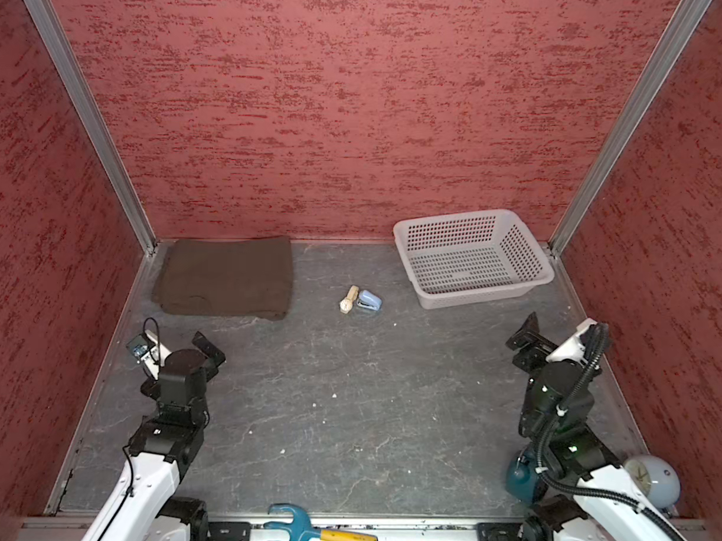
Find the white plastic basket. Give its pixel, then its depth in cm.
(493, 251), 121.4 cm
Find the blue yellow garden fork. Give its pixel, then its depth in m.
(305, 535), 0.748 m
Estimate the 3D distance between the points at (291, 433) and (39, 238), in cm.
62.2
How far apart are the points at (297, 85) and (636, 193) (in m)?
0.79
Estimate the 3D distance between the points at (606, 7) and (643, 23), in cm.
9.4
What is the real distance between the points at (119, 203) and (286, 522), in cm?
87.6
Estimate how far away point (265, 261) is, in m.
1.19
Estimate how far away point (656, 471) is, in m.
0.76
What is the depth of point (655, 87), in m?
0.90
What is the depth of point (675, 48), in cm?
84.0
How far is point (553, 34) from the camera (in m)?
0.84
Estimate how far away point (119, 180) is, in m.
1.08
